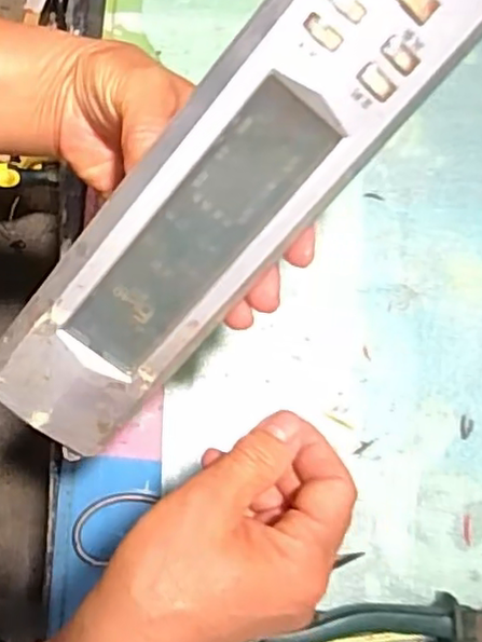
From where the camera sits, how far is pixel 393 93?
0.279 meters

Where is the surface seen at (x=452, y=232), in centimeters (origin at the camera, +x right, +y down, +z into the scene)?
(15.1, -6.5, 55.2)

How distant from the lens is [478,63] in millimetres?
577

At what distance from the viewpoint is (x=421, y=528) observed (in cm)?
50.1

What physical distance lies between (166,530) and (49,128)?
0.207 meters

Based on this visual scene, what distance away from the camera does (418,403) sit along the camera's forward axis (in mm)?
517

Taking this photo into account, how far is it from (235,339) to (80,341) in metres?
0.210

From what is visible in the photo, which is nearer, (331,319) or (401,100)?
(401,100)

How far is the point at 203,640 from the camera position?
0.850 feet

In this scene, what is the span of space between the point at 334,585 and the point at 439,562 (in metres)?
0.075

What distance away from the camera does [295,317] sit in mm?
517

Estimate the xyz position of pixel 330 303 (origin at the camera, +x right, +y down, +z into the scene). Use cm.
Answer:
(6.1, -1.2, 52.4)

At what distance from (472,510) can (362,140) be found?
318mm

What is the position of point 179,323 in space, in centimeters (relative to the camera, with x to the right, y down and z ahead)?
(-2.8, 0.1, 30.7)

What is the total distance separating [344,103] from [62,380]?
0.542 feet

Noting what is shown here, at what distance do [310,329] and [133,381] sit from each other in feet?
0.746

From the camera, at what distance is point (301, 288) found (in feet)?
1.707

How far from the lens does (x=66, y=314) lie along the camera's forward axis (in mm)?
299

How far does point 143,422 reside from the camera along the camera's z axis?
0.484m
